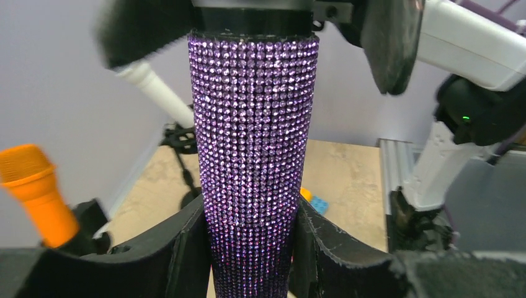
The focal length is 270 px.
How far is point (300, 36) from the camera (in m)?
0.071
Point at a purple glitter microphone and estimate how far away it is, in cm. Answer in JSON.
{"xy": [252, 69], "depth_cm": 6.8}
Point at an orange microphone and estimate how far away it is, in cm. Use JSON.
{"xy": [28, 177], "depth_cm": 27.5}
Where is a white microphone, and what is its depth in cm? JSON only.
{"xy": [138, 74], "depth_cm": 38.5}
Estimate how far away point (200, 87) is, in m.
0.075
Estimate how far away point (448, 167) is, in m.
0.409
